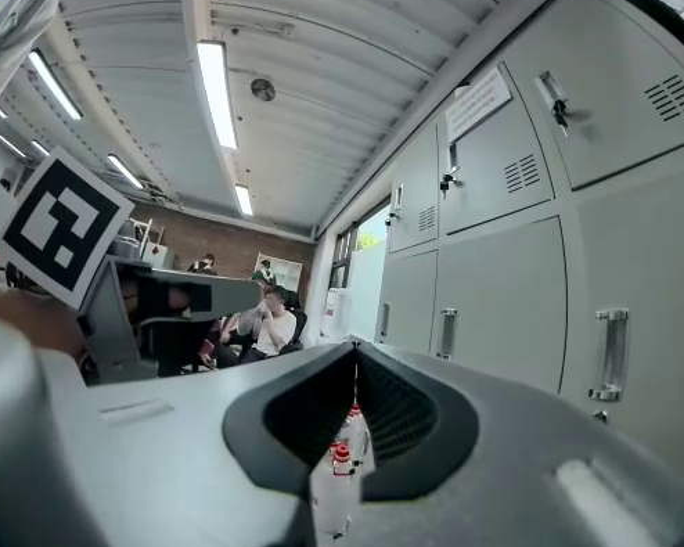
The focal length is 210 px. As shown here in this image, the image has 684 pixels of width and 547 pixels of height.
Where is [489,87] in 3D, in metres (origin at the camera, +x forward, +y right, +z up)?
(0.320, 0.370, 0.455)

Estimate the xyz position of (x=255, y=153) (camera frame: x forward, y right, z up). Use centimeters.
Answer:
(244.6, -121.5, 159.5)

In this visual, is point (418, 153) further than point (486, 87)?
Yes

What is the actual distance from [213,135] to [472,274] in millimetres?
2720

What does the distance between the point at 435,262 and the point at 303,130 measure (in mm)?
2228

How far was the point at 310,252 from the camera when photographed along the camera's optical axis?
192.75 inches

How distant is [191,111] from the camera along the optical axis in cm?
166.5

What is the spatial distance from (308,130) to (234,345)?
244.6cm

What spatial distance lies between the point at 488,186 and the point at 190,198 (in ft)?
18.026

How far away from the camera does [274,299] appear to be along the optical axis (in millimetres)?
2025

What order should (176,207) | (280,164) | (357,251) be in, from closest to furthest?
(280,164), (357,251), (176,207)

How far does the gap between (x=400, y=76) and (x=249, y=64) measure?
50.86 inches

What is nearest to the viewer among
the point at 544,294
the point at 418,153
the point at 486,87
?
the point at 544,294

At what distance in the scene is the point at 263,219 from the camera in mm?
4535

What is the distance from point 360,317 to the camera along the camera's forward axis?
2819 mm

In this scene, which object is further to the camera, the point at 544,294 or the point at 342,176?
the point at 342,176

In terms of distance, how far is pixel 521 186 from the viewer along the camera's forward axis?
27.6 cm

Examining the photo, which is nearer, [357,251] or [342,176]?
[342,176]

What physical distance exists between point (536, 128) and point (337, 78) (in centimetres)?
174.4

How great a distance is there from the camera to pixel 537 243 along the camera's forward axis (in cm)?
24.9

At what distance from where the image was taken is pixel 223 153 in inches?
88.97

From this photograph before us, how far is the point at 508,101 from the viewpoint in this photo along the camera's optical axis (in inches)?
10.92

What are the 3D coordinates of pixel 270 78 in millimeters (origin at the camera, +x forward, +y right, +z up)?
(1306, -673, 1668)
